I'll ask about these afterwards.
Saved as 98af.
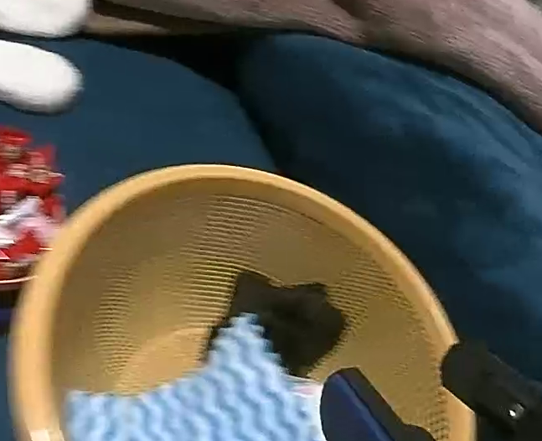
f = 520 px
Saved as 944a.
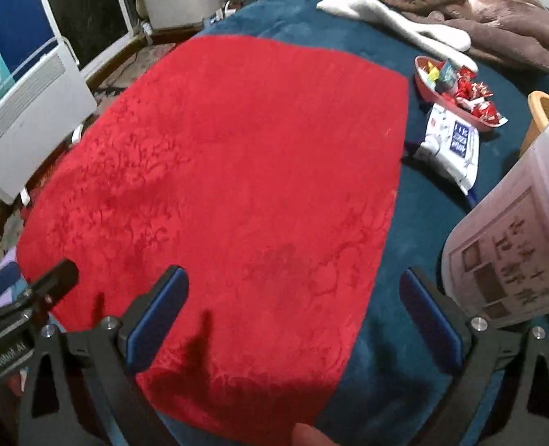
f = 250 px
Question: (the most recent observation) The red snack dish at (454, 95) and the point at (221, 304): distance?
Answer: 14.4 in

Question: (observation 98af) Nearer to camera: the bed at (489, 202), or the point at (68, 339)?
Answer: the point at (68, 339)

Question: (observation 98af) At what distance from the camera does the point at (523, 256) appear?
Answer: 14.1 in

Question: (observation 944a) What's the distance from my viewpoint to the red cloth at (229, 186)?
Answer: 7.8 in

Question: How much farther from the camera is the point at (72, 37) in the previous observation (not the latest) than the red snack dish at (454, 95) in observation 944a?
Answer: 11.7 in

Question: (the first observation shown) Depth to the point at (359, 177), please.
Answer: 17.0 in

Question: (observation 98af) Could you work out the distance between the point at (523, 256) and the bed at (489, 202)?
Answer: 2.0 in

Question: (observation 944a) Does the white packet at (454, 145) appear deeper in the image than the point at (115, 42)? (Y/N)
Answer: N

